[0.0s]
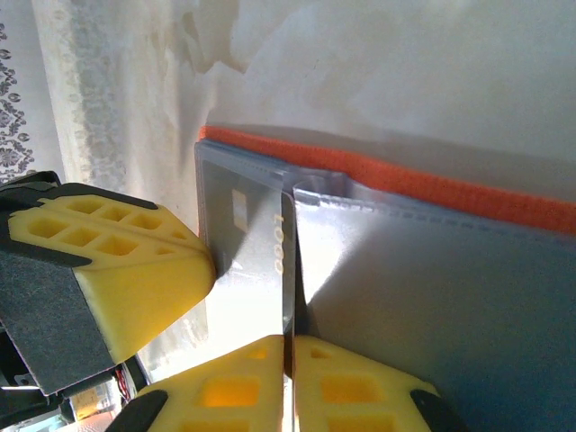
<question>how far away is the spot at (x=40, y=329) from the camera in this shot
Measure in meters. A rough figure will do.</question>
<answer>Approx. 0.11 metres.</answer>
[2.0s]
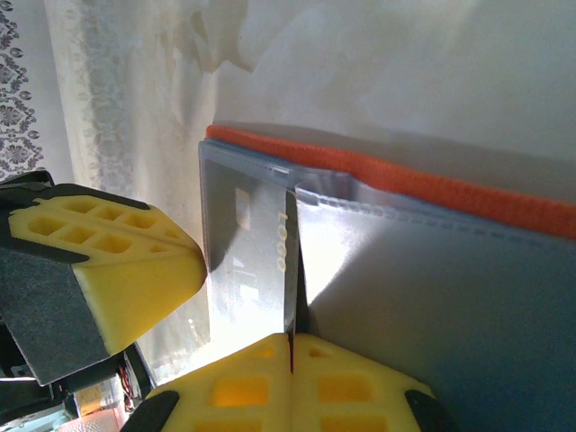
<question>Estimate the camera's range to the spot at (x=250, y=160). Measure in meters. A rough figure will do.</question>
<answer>Approx. 0.10 metres.</answer>
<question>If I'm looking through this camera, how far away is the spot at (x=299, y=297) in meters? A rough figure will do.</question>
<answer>Approx. 0.09 metres.</answer>
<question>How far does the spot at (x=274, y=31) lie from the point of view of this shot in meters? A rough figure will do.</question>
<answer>Approx. 0.09 metres.</answer>
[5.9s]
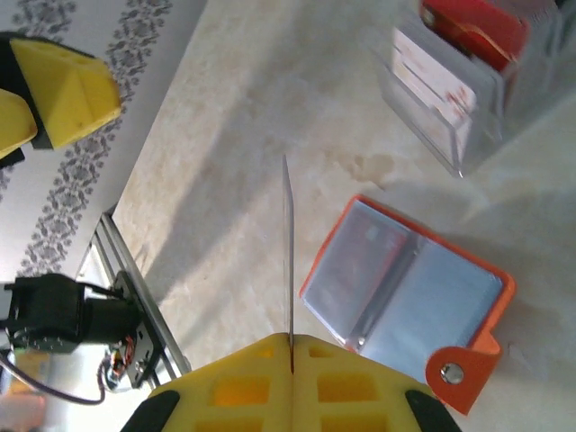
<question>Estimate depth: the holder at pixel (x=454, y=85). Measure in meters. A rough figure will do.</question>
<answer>Approx. 0.20 metres.</answer>
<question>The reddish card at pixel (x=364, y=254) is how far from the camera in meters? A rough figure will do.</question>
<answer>Approx. 0.26 metres.</answer>
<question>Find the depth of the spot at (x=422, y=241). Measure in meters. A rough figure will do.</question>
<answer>Approx. 0.23 metres.</answer>
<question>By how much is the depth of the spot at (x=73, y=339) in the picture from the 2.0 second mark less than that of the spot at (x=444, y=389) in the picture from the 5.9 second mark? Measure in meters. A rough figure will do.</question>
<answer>0.05 metres.</answer>
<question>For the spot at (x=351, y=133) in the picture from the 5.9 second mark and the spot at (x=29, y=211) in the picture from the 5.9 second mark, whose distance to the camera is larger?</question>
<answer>The spot at (x=29, y=211) in the picture from the 5.9 second mark.</answer>
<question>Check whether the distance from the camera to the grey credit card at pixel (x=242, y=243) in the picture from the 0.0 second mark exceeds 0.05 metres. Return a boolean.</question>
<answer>True</answer>
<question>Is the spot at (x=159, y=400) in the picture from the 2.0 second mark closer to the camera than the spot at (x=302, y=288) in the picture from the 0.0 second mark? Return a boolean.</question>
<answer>True</answer>
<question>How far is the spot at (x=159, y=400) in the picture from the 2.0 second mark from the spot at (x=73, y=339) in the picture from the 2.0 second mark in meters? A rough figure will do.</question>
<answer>Approx. 0.07 metres.</answer>
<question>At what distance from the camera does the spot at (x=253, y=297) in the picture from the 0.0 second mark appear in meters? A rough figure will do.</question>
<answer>Approx. 0.11 metres.</answer>
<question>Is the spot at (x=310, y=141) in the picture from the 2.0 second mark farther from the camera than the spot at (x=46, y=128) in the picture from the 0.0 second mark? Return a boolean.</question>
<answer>False</answer>
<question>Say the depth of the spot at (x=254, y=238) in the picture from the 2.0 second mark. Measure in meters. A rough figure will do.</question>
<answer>Approx. 0.10 metres.</answer>
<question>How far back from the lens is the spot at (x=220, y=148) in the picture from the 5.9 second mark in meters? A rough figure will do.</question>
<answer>Approx. 0.47 metres.</answer>
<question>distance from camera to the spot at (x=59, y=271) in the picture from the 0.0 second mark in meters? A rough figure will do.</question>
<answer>Approx. 0.10 metres.</answer>
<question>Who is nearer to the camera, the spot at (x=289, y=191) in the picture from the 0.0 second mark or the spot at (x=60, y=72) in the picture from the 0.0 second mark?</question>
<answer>The spot at (x=289, y=191) in the picture from the 0.0 second mark.</answer>
